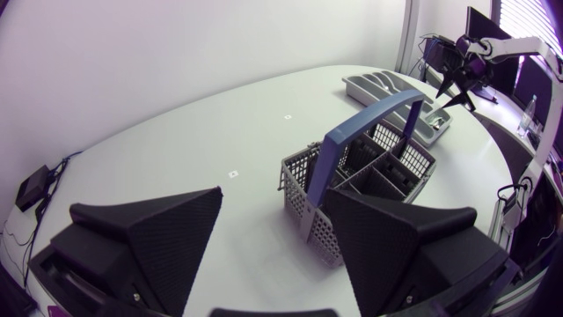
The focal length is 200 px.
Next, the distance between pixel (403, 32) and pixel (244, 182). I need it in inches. Straight line: 39.9 inches.
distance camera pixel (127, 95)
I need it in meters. I'd estimate 0.508 meters.
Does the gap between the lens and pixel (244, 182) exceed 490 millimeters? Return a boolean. false
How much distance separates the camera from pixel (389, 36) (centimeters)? The depth is 99.3 centimeters.
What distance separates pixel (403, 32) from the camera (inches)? Somewhere near 28.7 inches.
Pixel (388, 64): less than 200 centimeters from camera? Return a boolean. true
